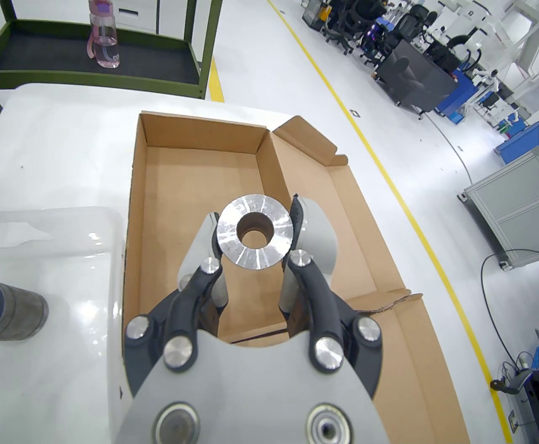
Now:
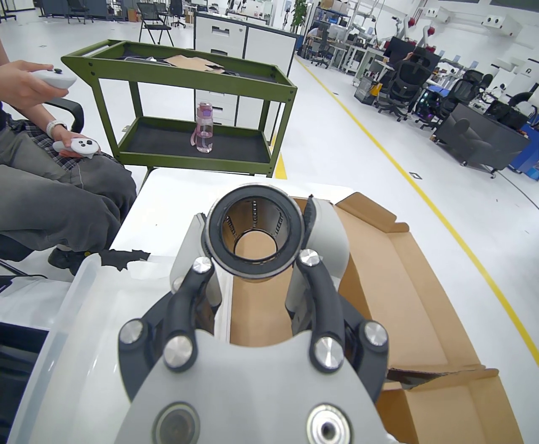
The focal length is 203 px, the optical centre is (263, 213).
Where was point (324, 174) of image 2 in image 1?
[267, 107]
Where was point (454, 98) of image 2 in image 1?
[399, 34]
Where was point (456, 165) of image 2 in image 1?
[391, 105]
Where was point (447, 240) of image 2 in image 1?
[376, 176]
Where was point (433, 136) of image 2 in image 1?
[374, 74]
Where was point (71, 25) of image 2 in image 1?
out of view
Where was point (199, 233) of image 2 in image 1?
moved
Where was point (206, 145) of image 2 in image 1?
[110, 57]
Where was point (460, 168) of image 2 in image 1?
[394, 108]
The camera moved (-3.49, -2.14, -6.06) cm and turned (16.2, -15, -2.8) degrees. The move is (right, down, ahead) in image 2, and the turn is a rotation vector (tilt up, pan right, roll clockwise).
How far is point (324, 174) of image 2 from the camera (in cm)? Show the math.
Same point in image 1: (267, 107)
Lens distortion: small
With the camera's turn undone = (267, 107) rotated by (-16.2, 15, 2.8) degrees = (323, 171)
Disparity in y = 171 − 174 = -3 px, too small to triangulate
Estimated depth ≈ 176.7 cm
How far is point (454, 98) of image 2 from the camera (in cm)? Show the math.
Same point in image 1: (399, 34)
Lens distortion: too large to triangulate
Estimated depth ≈ 283.7 cm
